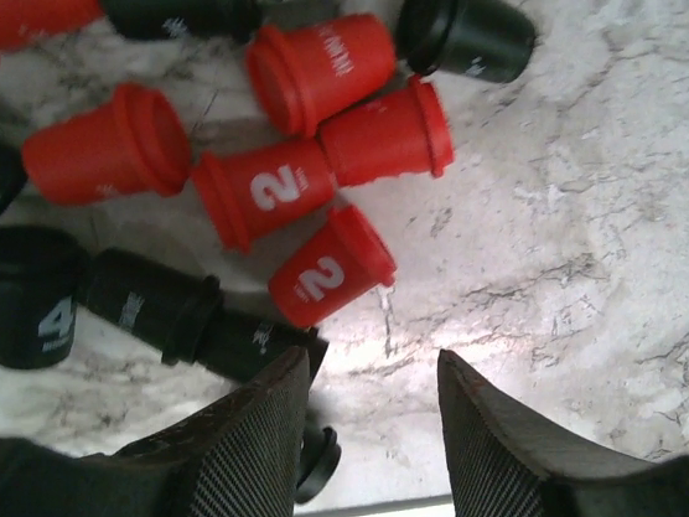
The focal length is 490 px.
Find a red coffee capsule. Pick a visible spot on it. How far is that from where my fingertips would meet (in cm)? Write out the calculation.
Where the fingertips would meet: pixel (357, 357), depth ~ 15.0 cm
Red coffee capsule: pixel (346, 259), depth ~ 17.0 cm
Ahead = object depth - fingertip depth = 17.0 - 15.0 = 2.0 cm
Right of the fingertips ~ -0.5 cm
Down from the fingertips ~ -3.2 cm
Distance = sqrt(ahead**2 + right**2 + down**2) = sqrt(2.0**2 + (-0.5)**2 + (-3.2)**2) = 3.8 cm
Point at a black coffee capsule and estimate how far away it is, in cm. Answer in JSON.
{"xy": [32, 265], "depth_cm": 14.9}
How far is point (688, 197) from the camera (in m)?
0.229
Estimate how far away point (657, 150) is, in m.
0.219
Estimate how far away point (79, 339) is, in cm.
18.6
